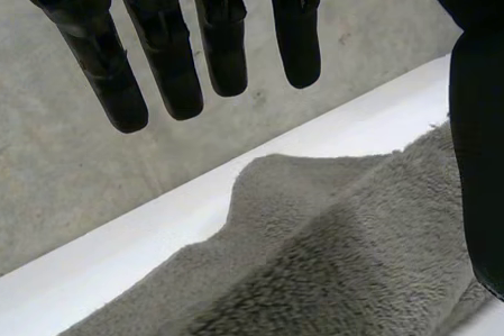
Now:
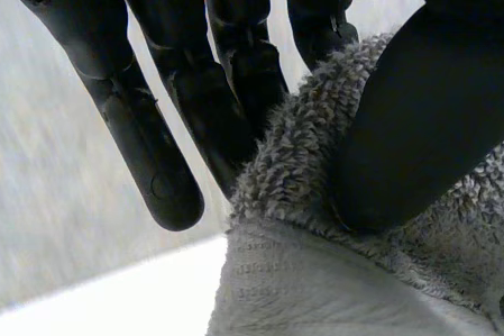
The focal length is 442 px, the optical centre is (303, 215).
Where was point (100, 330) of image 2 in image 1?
[10, 310]
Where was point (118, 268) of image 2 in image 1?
[39, 250]
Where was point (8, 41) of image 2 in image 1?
out of view
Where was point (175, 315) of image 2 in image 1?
[93, 276]
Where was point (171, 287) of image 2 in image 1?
[93, 254]
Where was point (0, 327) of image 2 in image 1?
out of view
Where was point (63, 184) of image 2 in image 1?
out of view
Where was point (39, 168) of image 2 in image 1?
out of view
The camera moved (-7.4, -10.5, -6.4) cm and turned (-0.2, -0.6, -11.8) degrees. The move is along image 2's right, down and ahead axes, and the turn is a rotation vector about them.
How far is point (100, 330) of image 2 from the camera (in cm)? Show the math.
In image 1: (10, 310)
Lens distortion: small
Without the rotation = (10, 310) rotated by (0.2, 0.6, 11.8) degrees = (4, 247)
Parallax in x = 4 - 100 = -96 px
Pixels from centre = 4 - 303 = -299 px
Depth = (focal length · move right - pixels from centre · move ahead) / parallax = (442 · (-7.4) - (-299) · (-6.4)) / (-96) = (-3270.8 - 1913.6) / (-96) = -5184.4 / (-96) = 54.0 cm
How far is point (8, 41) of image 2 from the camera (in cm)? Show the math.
In image 1: out of view, so can't triangulate
Depth by eye ≈ 51.7 cm
